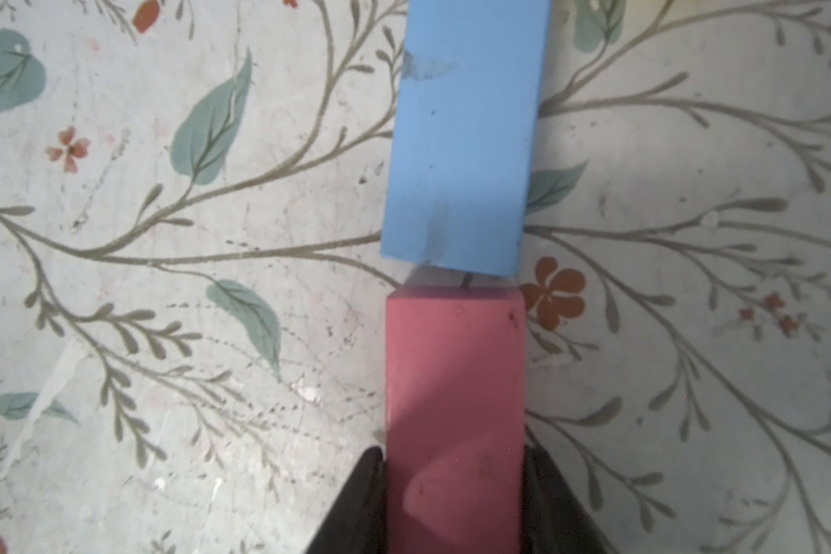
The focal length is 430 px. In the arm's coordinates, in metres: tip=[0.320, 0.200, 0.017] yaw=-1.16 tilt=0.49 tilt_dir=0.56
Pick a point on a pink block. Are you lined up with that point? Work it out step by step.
Pink block: at (453, 443)
Going straight down, the gripper lands at: (462, 472)
Offset right in the picture ≈ -0.001 m
Offset up in the picture ≈ 0.009 m
Picture right, in the arm's axes = (cos(yaw), sin(yaw)) = (cos(-1.16), sin(-1.16)) = (0.399, -0.917)
Picture up, in the arm's axes = (-sin(yaw), cos(yaw)) = (0.917, 0.399)
Move = offset right × picture right + offset up × picture up = -0.001 × (0.399, -0.917) + 0.009 × (0.917, 0.399) = (0.008, 0.005) m
Goal = tip + move = (0.320, 0.200) + (0.008, 0.005) = (0.328, 0.205) m
Distance to move = √(0.008² + 0.005²) = 0.009 m
Lined up (within 0.02 m)? 0.009 < 0.02, so yes
